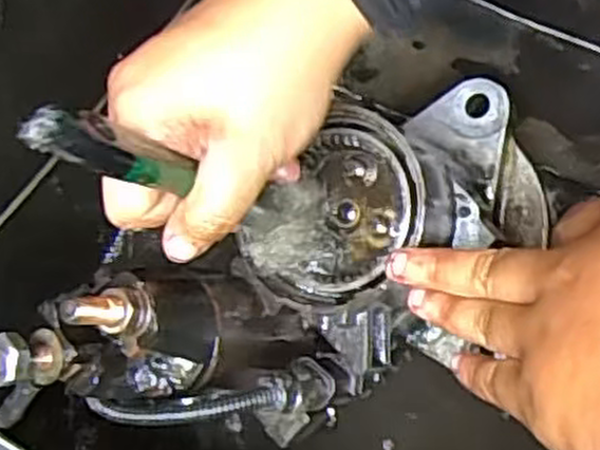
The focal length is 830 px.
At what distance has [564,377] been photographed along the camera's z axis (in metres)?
0.235

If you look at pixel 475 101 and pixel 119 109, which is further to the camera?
pixel 475 101

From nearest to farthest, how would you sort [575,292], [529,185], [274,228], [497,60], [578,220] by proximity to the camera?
[575,292] < [578,220] < [274,228] < [529,185] < [497,60]

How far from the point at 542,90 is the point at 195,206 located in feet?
0.881

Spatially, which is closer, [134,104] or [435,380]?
[134,104]

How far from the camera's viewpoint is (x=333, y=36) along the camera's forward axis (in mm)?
289

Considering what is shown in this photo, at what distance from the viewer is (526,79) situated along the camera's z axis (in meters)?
0.484

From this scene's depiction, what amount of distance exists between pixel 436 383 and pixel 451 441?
0.097ft

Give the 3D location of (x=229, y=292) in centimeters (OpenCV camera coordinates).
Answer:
(-3.1, 2.9, 36.1)

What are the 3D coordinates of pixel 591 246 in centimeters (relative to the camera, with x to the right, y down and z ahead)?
(8.8, 0.7, 25.4)

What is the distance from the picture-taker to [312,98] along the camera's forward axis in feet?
0.961

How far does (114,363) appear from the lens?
308mm

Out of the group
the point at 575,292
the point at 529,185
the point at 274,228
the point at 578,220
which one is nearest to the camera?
the point at 575,292

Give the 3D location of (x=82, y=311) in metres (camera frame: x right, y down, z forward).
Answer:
(-0.073, 0.029, 0.277)

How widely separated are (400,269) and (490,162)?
0.126 m

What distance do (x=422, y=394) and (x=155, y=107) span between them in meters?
0.228

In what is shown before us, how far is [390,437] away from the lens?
42.2 cm

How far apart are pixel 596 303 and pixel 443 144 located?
0.210 m

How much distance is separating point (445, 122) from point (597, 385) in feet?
0.783

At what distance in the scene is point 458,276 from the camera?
1.013ft

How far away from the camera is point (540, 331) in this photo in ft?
0.841

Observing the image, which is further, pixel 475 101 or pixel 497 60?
pixel 497 60

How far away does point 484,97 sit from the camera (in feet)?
1.412
